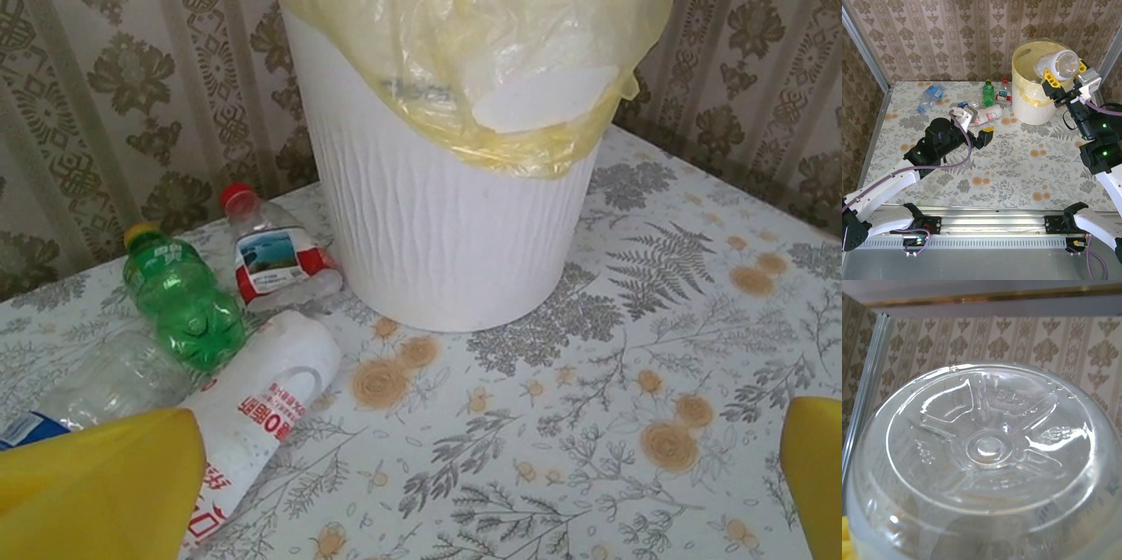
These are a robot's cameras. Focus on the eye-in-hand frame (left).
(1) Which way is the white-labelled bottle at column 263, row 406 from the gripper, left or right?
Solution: I'm going with left.
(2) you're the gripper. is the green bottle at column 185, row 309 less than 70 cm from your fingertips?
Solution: Yes
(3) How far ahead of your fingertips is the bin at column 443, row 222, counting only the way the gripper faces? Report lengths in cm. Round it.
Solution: 29 cm in the pointing direction.
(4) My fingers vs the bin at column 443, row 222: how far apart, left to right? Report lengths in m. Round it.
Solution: For the bin at column 443, row 222: 0.03 m to the left.
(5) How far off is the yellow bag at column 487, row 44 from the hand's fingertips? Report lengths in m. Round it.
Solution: Roughly 0.23 m.
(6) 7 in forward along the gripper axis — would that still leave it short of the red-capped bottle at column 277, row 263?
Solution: Yes
